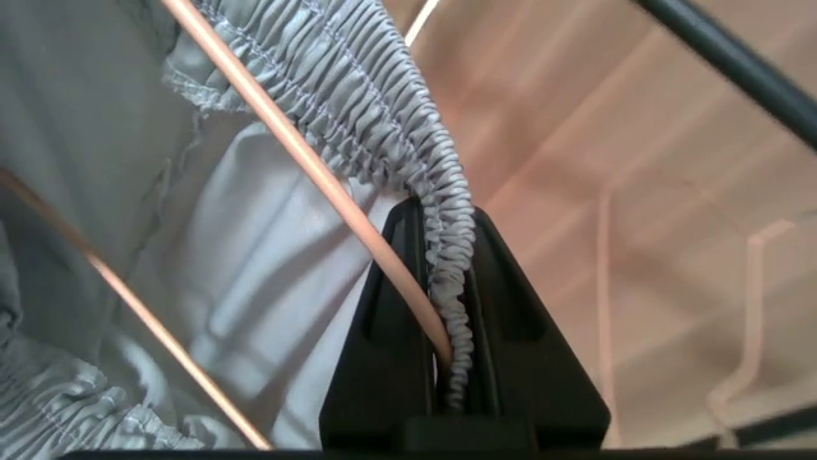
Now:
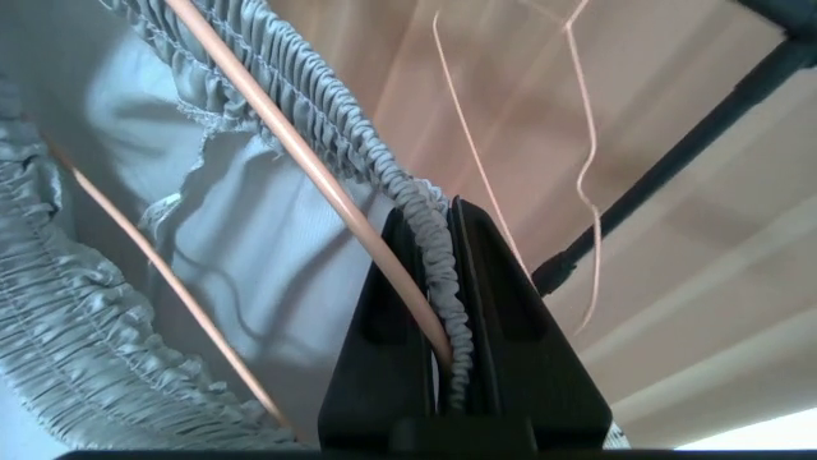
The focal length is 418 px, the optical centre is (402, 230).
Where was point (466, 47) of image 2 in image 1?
[590, 195]
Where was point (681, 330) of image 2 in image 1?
out of view
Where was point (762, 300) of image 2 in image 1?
out of view
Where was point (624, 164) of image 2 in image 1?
[722, 349]
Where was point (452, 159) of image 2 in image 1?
[538, 288]
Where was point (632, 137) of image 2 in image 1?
[739, 326]
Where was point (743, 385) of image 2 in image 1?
out of view
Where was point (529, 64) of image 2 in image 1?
[648, 227]
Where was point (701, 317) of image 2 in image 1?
out of view
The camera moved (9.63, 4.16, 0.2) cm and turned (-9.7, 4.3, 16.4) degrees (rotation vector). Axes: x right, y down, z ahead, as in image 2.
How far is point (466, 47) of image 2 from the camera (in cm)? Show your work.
In image 1: (590, 195)
Lens distortion: small
Corrected for the turn = (590, 195) rotated by (9.7, -4.3, -16.4) degrees = (533, 77)
Disparity in x = 533 - 466 = 67 px
Pixels from centre = 533 - 402 = 131 px
Depth = (focal length * move right - pixels from centre * move ahead) / disparity = (418 * 9.63 - 131 * 0.2) / 67 = (4025.34 - 26.2) / 67 = 3999.14 / 67 = 59.7 cm
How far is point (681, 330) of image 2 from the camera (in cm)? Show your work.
In image 1: out of view, so can't triangulate
Estimated depth ~ 90.6 cm
